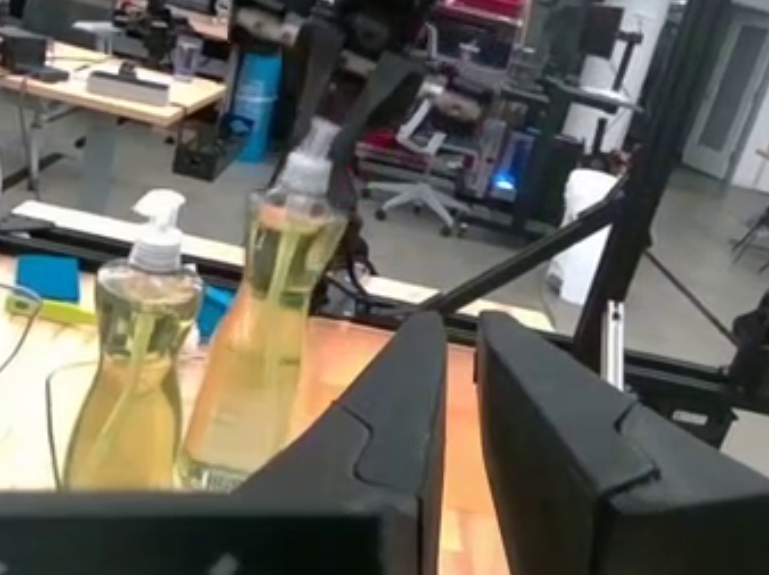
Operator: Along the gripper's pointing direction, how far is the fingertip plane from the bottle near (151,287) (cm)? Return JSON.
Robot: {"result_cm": 27.8}
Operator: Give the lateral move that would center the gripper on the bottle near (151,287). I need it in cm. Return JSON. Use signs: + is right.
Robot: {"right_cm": -14.9}
